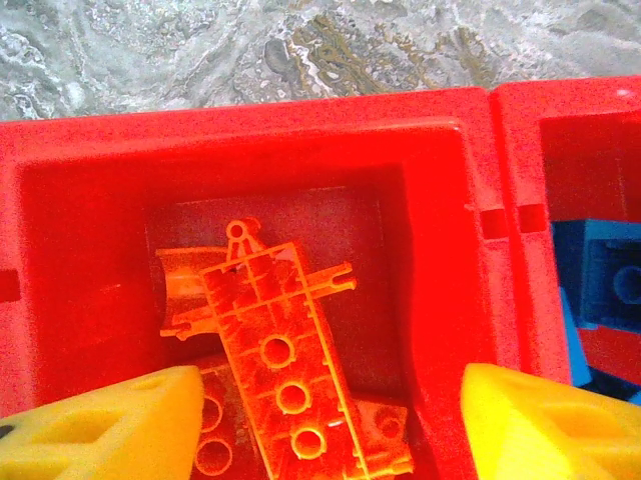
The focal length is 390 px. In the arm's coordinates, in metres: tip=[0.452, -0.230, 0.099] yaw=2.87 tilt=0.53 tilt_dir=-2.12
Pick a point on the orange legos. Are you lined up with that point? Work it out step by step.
Orange legos: pixel (274, 350)
Spot straight below the gripper: (314, 357)
Offset right in the image ≈ -0.012 m
Offset up in the image ≈ 0.003 m
Image right, in the arm's axes = (cos(yaw), sin(yaw)) = (cos(2.87), sin(2.87)) = (-0.963, 0.268)
Image up, in the arm's axes = (-sin(yaw), cos(yaw)) = (-0.268, -0.963)
Move = offset right × image right + offset up × image up = -0.012 × (-0.963, 0.268) + 0.003 × (-0.268, -0.963) = (0.011, -0.006) m
Target = tip + move = (0.452, -0.230) + (0.011, -0.006) = (0.463, -0.236) m
Length of the move = √(0.011² + (-0.006)²) = 0.013 m
Lined up (within 0.02 m)? 0.013 < 0.02, so yes
